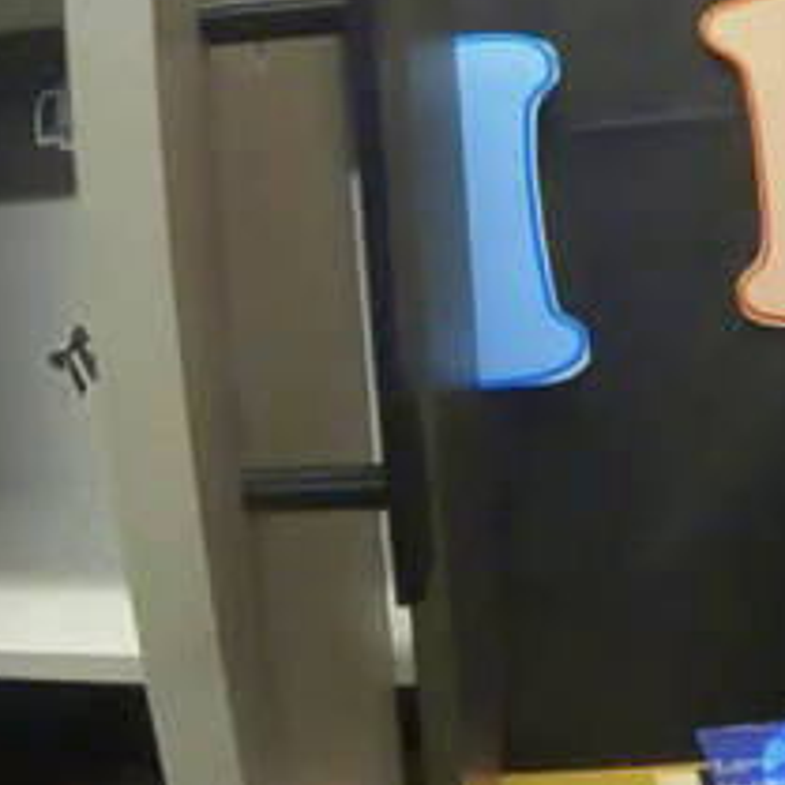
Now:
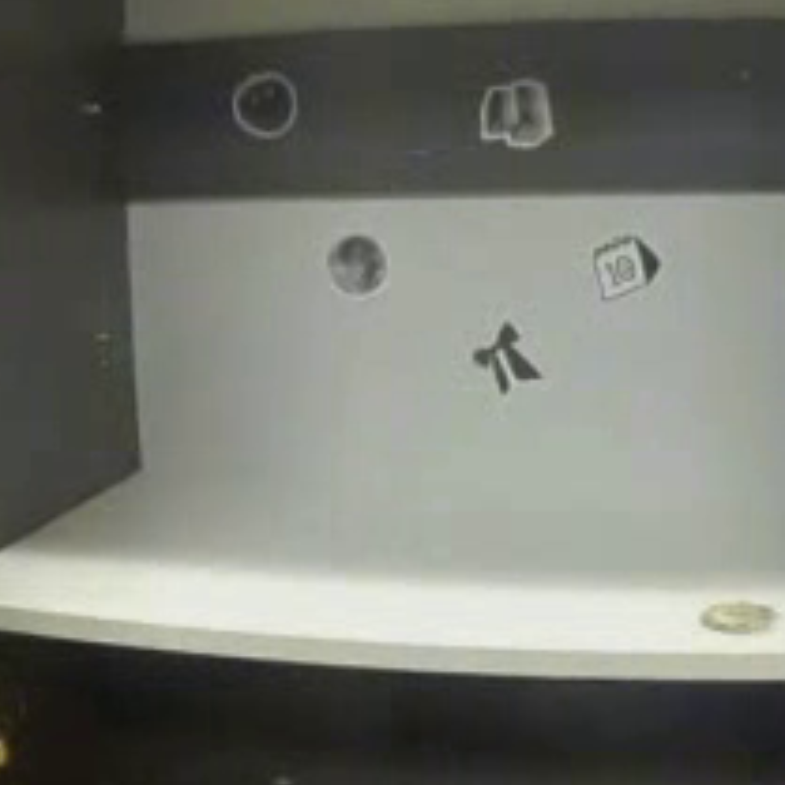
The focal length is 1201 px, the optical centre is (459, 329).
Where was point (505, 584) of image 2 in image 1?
[16, 583]
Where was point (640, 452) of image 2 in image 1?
hidden
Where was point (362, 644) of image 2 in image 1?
out of view
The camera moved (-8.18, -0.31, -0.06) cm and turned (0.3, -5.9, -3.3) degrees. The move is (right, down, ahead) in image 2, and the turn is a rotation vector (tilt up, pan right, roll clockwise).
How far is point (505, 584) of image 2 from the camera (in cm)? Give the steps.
Match in image 1: (16, 583)
Lens distortion: too large to triangulate
Depth ≈ 24.7 cm
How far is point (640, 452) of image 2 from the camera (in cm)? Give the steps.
Match in image 1: hidden, so can't triangulate
Depth ≈ 31.5 cm
